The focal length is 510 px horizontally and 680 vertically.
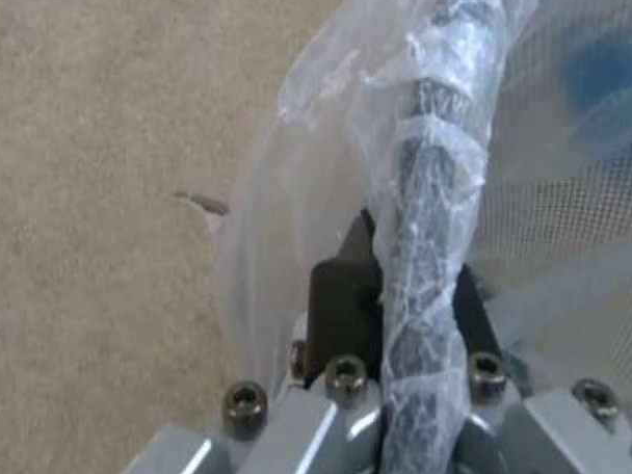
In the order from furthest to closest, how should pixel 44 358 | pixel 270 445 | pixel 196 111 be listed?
pixel 196 111 → pixel 44 358 → pixel 270 445

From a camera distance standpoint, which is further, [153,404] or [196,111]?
[196,111]

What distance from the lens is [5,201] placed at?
1.235 ft

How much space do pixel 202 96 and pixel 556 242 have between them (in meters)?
0.301

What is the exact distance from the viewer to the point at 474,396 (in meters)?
0.098

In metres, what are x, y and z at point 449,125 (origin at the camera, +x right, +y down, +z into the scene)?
(0.028, -0.017, 0.105)

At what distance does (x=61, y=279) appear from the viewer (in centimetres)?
37.6

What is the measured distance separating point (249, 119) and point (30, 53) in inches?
6.87

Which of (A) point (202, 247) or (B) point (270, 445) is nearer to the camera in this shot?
(B) point (270, 445)

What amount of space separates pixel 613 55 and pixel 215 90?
313 millimetres

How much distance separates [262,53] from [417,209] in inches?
14.85

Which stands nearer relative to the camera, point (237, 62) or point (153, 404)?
point (153, 404)

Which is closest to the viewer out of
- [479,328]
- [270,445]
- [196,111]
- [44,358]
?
[270,445]

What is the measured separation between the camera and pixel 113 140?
407mm

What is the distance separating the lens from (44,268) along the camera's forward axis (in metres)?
0.374

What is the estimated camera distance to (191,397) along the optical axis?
38.4cm

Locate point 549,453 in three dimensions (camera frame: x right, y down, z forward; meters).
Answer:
(0.037, 0.026, 0.078)

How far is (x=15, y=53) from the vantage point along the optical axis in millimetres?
402

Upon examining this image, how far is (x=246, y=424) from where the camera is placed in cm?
9.5

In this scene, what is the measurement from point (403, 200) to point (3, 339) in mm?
354

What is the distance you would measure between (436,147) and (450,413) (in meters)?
0.040

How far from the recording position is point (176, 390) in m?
0.382

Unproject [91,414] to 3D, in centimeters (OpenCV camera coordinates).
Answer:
(-16.1, 9.6, 36.5)
